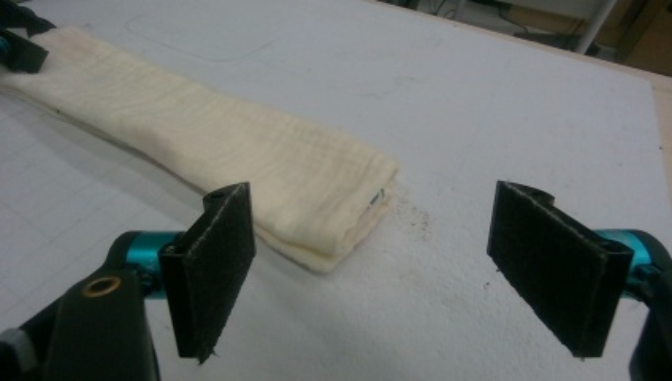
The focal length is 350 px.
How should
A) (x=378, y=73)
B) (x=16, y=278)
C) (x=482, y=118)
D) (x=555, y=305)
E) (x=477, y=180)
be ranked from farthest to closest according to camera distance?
1. (x=378, y=73)
2. (x=482, y=118)
3. (x=477, y=180)
4. (x=16, y=278)
5. (x=555, y=305)

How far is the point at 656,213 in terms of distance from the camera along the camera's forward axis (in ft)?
0.67

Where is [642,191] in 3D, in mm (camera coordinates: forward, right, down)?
(217, 195, 1)

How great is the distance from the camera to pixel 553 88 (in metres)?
0.30

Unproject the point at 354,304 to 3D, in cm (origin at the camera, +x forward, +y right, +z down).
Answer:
(15.3, 0.8, 5.1)

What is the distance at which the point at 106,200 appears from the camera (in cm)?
18.4

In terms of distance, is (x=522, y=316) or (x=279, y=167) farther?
(x=279, y=167)

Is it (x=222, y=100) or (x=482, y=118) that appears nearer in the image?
(x=222, y=100)

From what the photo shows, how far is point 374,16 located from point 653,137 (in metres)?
0.29

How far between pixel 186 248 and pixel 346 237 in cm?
9.3

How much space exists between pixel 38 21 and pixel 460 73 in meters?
0.35

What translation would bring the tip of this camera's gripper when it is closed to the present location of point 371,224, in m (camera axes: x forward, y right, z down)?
(0.071, 0.010, 0.012)

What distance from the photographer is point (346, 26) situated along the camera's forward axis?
0.37m

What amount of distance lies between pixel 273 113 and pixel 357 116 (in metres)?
0.07

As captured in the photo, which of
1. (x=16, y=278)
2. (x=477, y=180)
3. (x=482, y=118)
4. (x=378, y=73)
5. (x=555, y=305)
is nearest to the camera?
(x=555, y=305)

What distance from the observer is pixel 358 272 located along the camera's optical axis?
164 millimetres

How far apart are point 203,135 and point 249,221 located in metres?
0.12

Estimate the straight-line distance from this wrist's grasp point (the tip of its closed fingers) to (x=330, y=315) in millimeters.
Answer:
61

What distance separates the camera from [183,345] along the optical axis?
0.220 ft

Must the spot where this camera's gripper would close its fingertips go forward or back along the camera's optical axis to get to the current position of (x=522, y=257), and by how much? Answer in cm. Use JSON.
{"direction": "back", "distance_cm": 2.4}

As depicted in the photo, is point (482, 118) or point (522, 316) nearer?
point (522, 316)

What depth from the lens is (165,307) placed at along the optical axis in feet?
0.45

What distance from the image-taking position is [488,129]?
254 millimetres

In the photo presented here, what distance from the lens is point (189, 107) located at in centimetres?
21.5

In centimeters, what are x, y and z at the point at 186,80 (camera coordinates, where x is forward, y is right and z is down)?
(23.9, -10.4, -7.6)

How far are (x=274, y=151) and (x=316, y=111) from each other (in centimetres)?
7.3

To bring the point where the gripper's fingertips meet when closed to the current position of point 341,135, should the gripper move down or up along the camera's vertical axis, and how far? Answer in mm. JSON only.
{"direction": "up", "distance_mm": 38}
